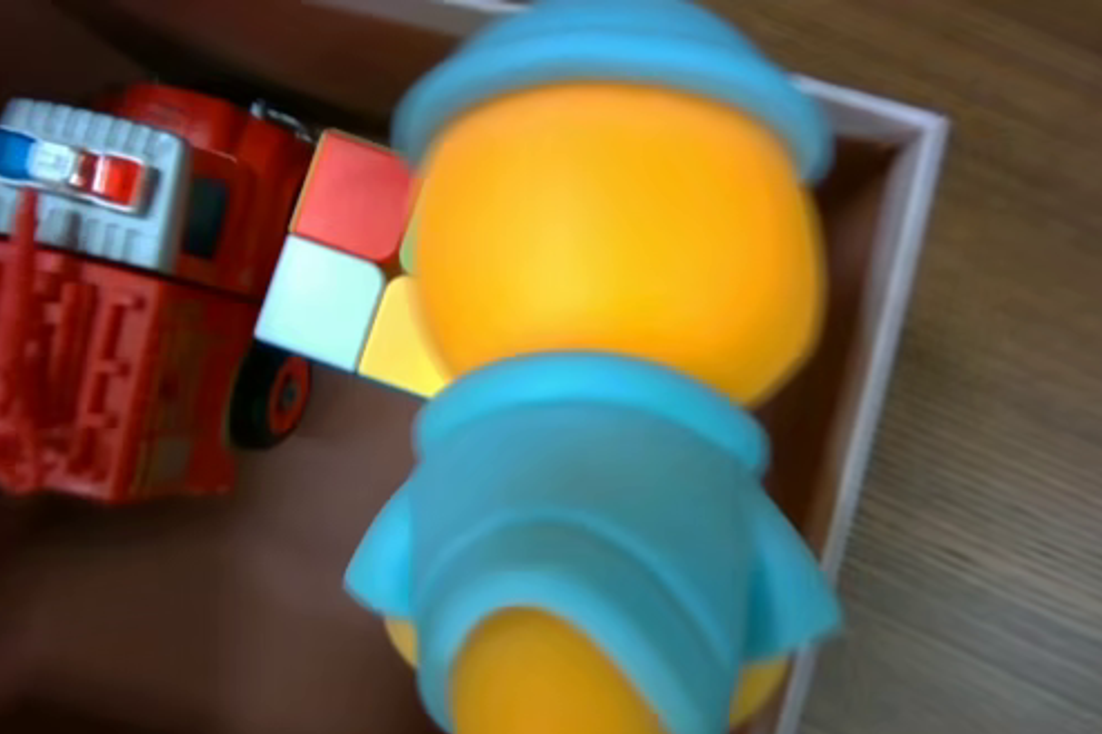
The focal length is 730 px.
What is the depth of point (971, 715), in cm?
21.0
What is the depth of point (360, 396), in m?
0.209
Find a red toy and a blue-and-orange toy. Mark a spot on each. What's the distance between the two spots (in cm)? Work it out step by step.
Red toy: at (103, 380), depth ≈ 14.4 cm
Blue-and-orange toy: at (583, 570), depth ≈ 6.9 cm
Difference in the image plane ≈ 9.8 cm
Depth difference = 14.4 - 6.9 = 7.5 cm
Distance = √(difference in the image plane² + depth difference²) = √(9.8² + 7.5²) = 12.3 cm
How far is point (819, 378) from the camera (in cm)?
13.3
